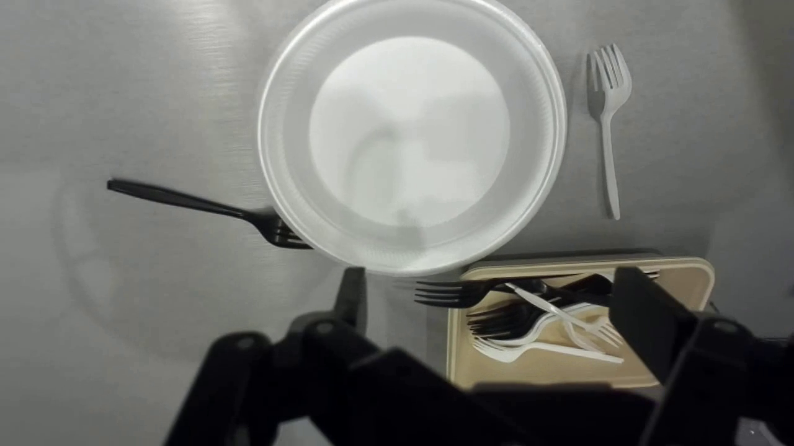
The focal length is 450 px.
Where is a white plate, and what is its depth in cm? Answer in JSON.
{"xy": [409, 126], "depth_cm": 34.4}
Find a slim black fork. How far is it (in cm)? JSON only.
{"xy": [208, 204], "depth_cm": 37.1}
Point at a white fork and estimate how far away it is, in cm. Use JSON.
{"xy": [607, 132], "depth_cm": 36.0}
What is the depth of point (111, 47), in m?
0.31
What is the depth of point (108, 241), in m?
0.39
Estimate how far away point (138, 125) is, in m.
0.34
